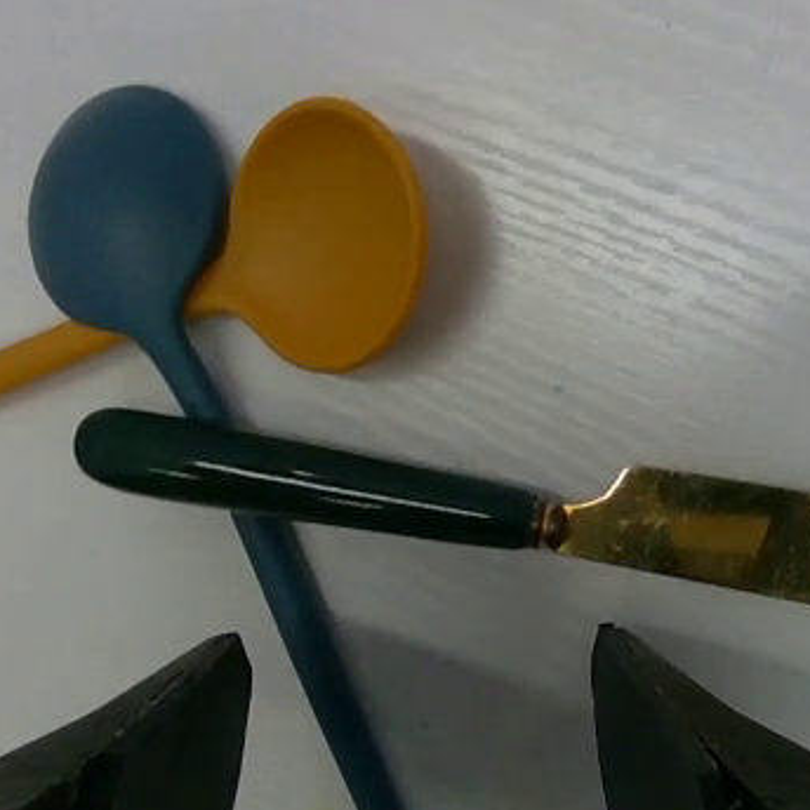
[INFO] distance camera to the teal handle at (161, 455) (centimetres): 15.4
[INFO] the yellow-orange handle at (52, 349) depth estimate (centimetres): 17.4
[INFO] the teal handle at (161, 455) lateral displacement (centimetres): 4.3 left
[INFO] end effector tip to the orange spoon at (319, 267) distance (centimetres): 6.4
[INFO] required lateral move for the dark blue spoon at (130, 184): left
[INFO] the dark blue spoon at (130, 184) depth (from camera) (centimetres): 15.7
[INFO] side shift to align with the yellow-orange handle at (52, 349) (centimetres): 7.0 left
